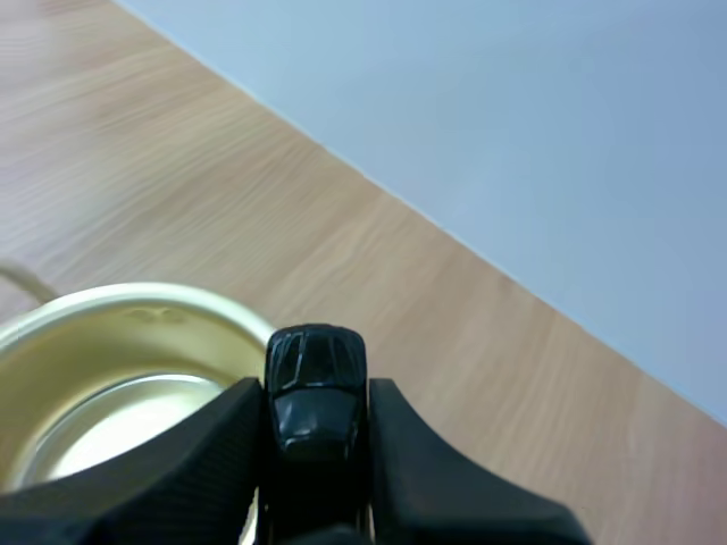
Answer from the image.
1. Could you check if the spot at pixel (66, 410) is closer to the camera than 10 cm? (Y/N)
N
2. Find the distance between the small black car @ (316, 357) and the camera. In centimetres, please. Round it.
It's about 11 cm away.
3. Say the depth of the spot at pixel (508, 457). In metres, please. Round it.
About 0.29 m from the camera.
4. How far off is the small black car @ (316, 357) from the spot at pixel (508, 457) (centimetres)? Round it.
Approximately 23 cm.
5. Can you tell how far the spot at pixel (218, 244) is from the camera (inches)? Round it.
Depth: 13 in.
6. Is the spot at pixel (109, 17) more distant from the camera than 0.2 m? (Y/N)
Y
